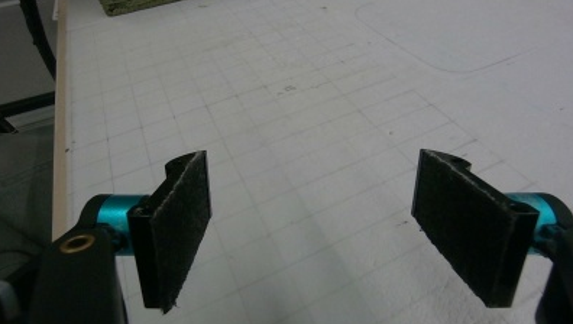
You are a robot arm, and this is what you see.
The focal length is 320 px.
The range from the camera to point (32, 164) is 0.302 m.
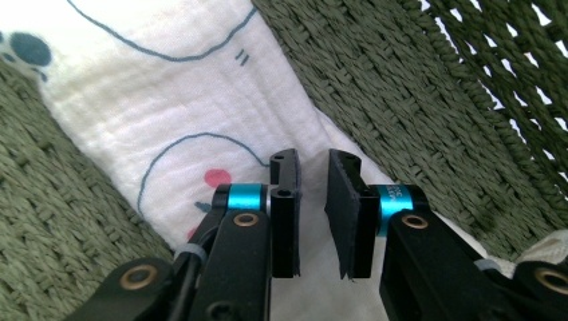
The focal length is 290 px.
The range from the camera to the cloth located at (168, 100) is 0.117 m.
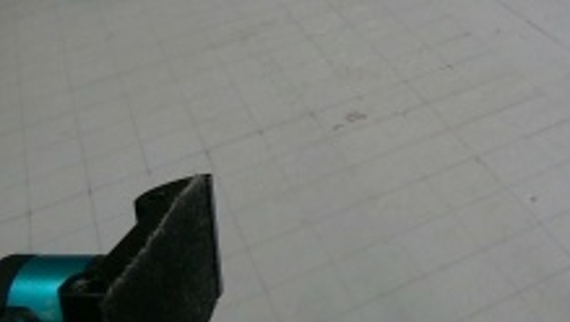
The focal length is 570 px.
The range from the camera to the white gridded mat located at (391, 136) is 0.234 m.
